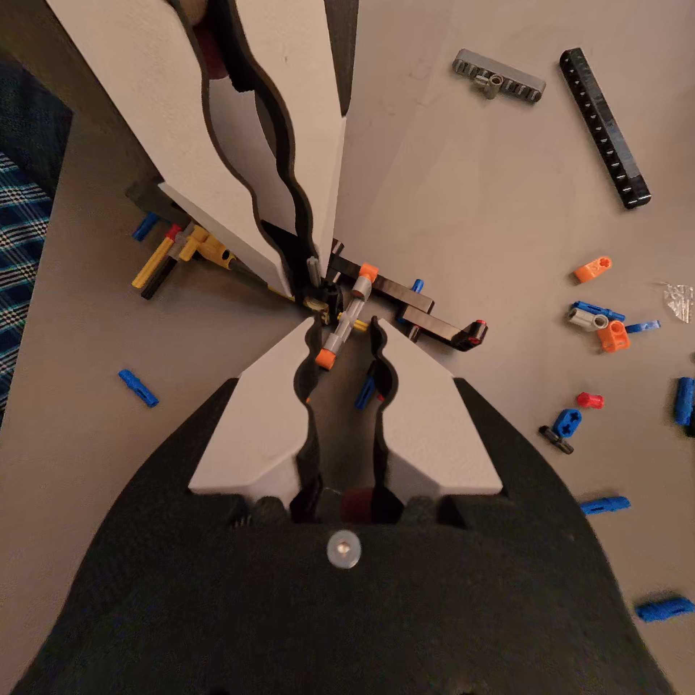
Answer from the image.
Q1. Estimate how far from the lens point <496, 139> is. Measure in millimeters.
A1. Close to 172 mm.

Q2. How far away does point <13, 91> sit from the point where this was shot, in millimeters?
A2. Maybe 187 mm.

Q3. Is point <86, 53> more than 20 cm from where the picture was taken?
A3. Nope.

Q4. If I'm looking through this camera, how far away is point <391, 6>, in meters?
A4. Close to 0.184 m.

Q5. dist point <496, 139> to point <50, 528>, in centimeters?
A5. They're about 31.4 cm apart.

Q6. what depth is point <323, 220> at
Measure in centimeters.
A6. Maybe 11.6 cm.

